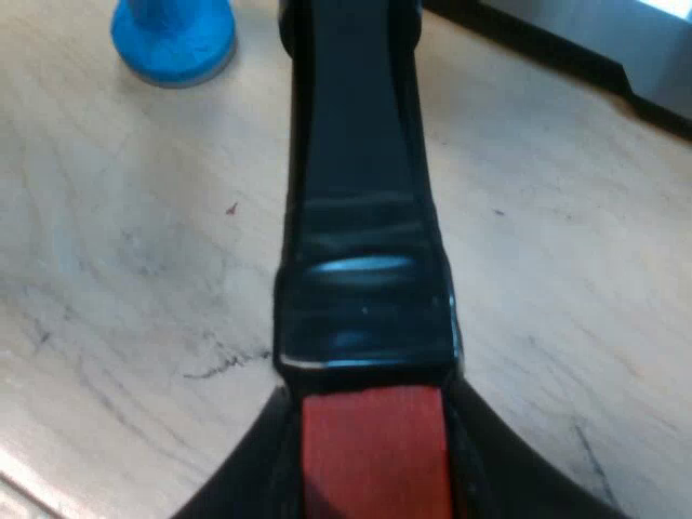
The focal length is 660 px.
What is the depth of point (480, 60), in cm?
28.7
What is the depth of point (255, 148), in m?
0.271
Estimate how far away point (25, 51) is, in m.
0.288
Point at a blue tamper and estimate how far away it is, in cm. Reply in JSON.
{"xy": [173, 38], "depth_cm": 26.6}
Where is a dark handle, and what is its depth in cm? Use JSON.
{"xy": [362, 216], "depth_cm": 9.5}
